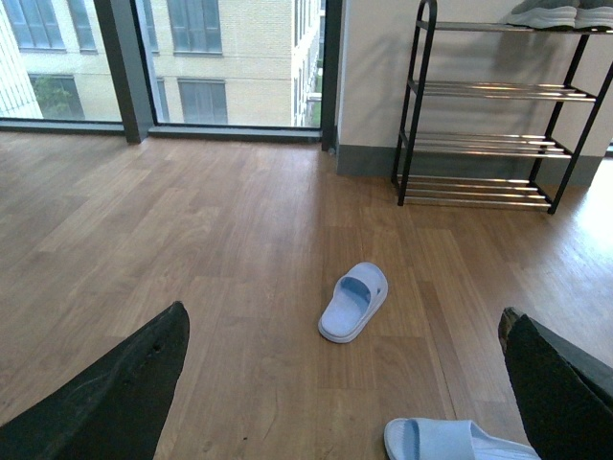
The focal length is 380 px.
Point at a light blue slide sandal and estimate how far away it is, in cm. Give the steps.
Location: (360, 291)
Endpoints: (334, 289), (370, 316)
Apparent size = sqrt((370 - 334)^2 + (316 - 289)^2) = 45 px
Physical size ≈ 9.5 cm
Distance = focal length * physical size / apparent size = 380 * 9.5 / 45 = 80.2 cm
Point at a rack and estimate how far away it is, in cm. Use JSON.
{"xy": [420, 189], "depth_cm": 130.1}
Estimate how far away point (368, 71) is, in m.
1.211
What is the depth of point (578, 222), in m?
1.135
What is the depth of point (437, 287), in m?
0.875
